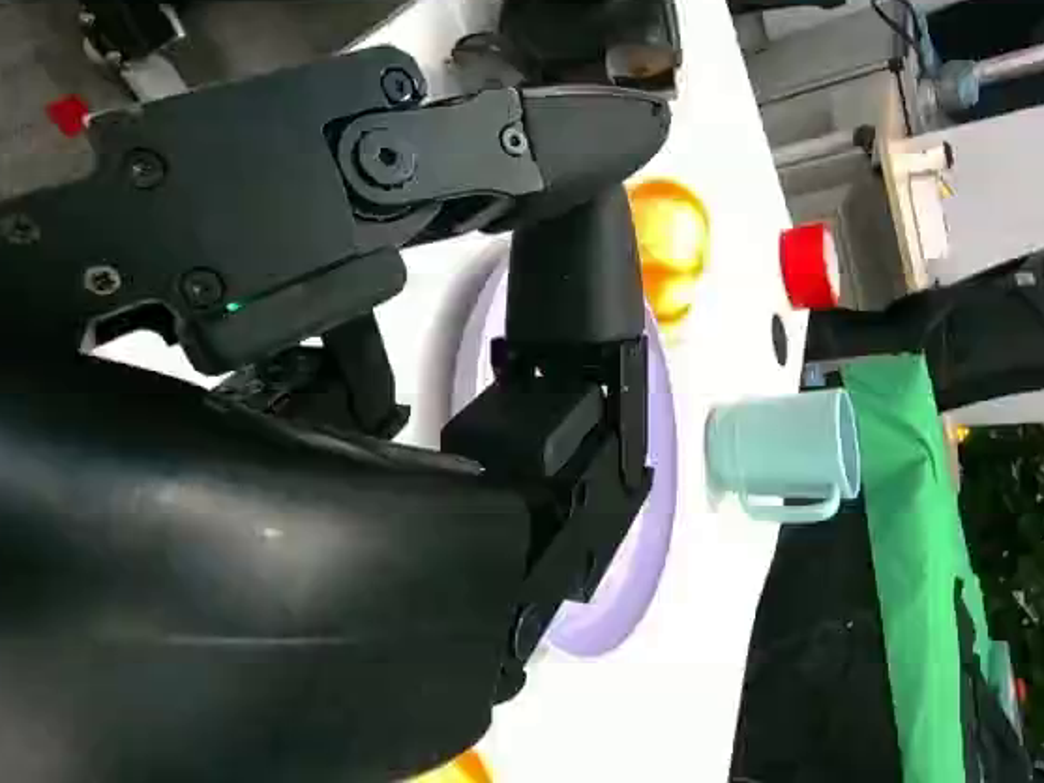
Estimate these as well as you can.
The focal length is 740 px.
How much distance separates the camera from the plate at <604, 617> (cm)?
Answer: ~34.1 centimetres
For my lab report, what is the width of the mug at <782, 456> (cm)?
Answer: ~10.7 centimetres
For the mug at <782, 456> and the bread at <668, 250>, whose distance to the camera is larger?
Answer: the mug
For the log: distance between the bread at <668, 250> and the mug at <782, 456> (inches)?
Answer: ~7.0 inches
